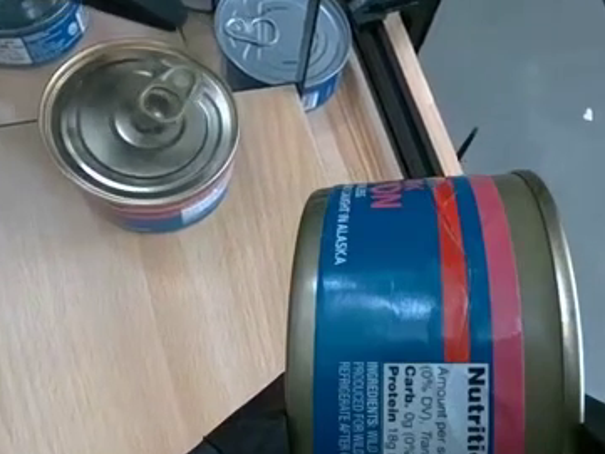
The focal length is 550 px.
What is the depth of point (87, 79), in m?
0.244
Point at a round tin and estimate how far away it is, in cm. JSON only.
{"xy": [138, 109], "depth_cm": 24.7}
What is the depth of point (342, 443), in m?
0.082
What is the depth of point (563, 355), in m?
0.079
